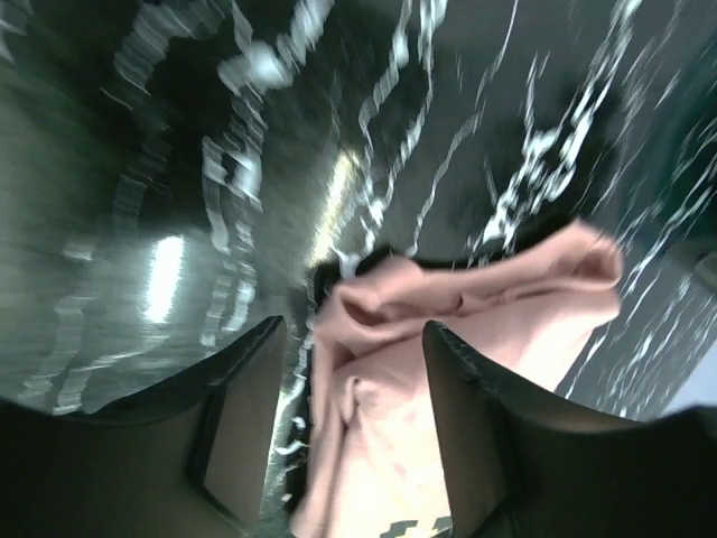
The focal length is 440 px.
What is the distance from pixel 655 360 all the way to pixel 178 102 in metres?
0.62

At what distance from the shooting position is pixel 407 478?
0.930ft

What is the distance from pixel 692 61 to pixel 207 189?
31.3cm

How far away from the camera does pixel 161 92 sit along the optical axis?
5.50 inches

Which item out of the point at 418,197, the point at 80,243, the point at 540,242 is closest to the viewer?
the point at 80,243

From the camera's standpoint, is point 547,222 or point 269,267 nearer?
point 269,267

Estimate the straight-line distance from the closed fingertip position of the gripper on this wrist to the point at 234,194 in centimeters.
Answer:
7.1

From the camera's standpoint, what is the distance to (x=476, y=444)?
0.286ft

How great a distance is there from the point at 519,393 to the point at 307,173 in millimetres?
127

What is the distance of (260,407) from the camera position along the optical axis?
115 mm

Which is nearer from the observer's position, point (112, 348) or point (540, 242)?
point (112, 348)

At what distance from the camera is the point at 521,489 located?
0.06 m

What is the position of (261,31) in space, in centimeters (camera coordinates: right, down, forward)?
(-3.3, -8.1, 14.6)

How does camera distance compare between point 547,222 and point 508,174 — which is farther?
point 547,222

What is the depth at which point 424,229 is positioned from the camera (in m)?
0.23

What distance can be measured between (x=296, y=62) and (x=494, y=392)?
13.2cm

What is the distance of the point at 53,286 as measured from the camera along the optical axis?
0.15m

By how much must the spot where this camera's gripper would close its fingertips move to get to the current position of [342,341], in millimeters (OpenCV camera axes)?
(-7, 14, 68)

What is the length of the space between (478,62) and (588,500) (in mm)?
191

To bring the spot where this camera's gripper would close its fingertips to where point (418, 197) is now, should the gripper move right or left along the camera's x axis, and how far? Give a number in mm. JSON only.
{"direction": "right", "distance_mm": 31}

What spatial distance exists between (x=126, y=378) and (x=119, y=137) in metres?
0.10

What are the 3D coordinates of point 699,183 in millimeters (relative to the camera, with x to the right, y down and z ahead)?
(291, -77, 370)

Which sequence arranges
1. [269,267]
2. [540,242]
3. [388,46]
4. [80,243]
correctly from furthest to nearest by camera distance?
[540,242], [269,267], [388,46], [80,243]

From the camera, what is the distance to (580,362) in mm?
427

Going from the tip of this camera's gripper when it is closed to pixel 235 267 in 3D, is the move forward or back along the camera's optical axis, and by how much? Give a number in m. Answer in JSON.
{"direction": "forward", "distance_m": 0.035}

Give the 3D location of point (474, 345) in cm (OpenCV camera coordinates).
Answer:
(6.1, 3.9, 23.5)

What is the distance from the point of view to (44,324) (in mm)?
156
